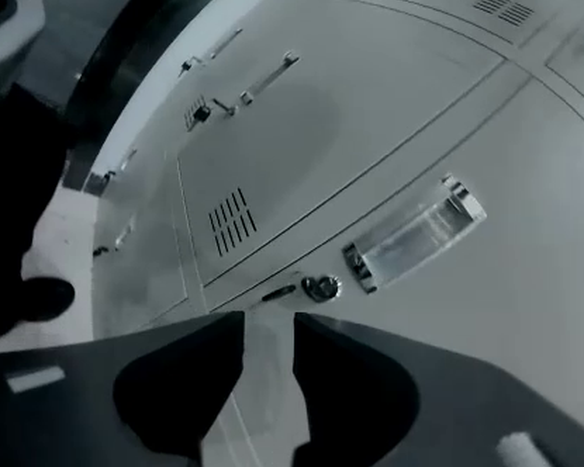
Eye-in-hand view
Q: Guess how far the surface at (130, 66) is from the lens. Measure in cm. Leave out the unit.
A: 37.6
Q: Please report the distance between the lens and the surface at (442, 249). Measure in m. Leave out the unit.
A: 0.143
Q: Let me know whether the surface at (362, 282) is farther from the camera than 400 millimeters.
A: No.
